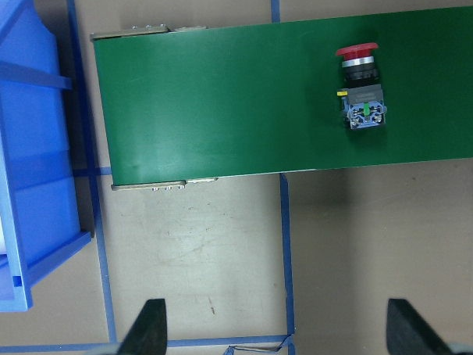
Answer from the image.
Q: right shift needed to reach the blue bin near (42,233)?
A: No.
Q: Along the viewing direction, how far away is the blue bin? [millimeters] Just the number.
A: 380
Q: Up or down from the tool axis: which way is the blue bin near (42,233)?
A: down
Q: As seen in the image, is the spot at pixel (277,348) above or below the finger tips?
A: Below.
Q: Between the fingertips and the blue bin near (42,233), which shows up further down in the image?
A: The fingertips.
